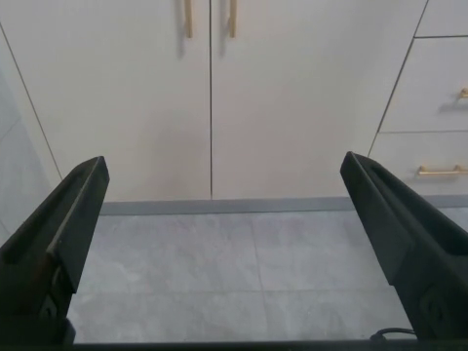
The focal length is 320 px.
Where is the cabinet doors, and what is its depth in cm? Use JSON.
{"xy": [282, 98], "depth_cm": 71.9}
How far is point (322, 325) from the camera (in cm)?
75.4
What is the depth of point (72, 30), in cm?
61.6
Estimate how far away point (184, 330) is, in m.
0.752
